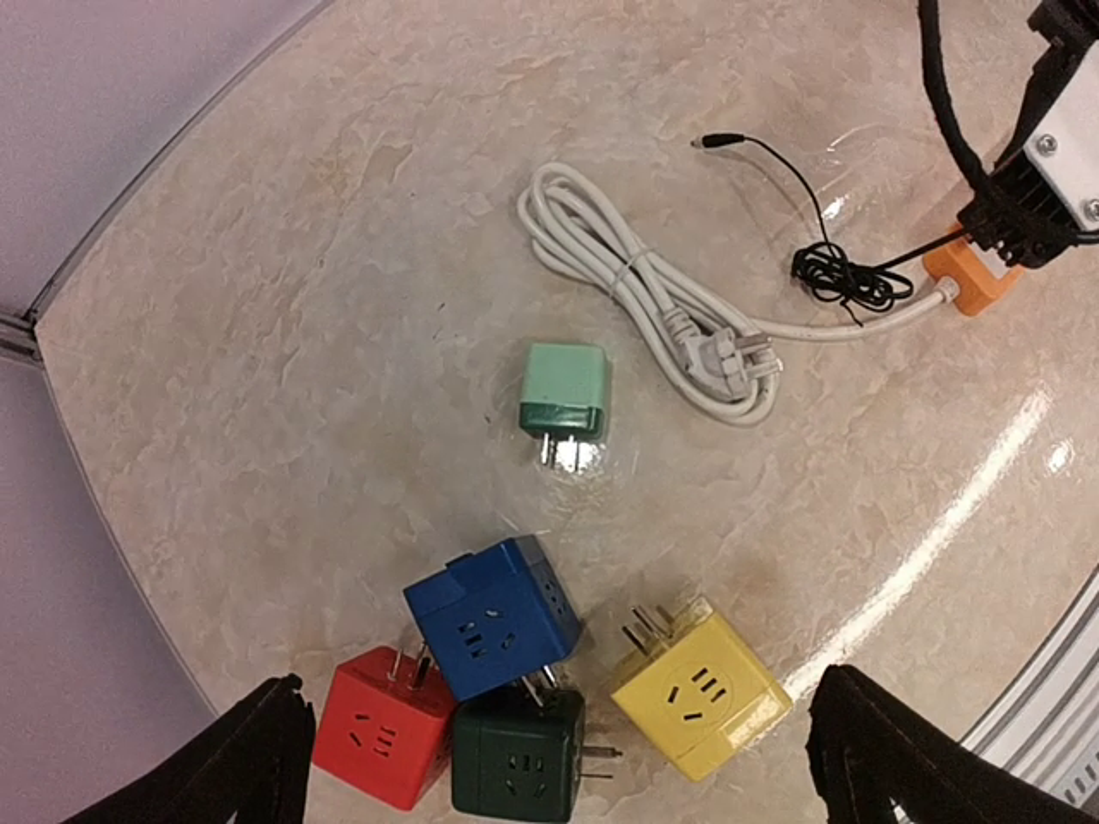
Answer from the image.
width across the green cube at x=562, y=404 - 4.2 centimeters
nearer the camera, the plug at x=692, y=685 or the green cube at x=562, y=404 - the plug
